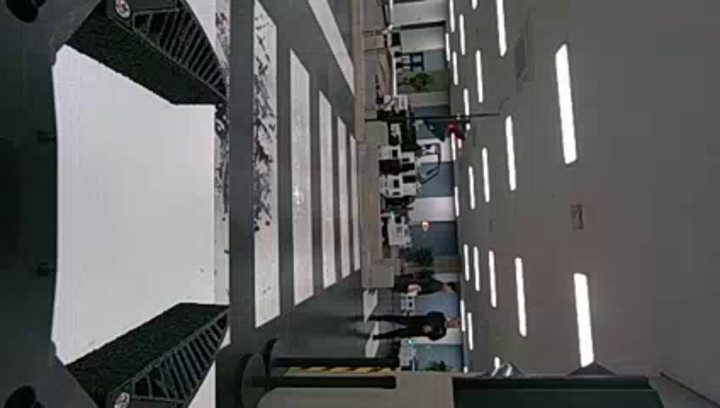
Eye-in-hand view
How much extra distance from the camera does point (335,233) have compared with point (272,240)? Around 1.96 m, I think.
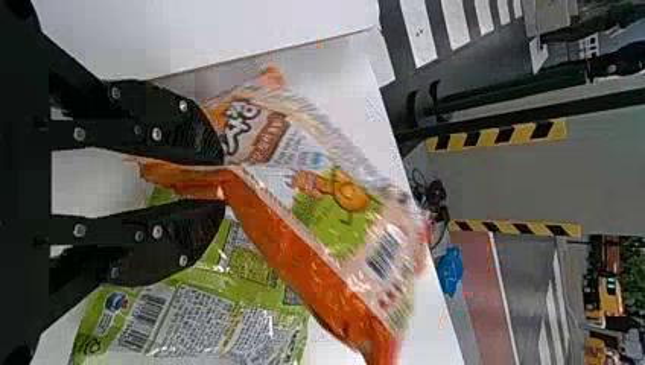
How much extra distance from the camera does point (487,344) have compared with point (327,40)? Around 2.67 m, I think.
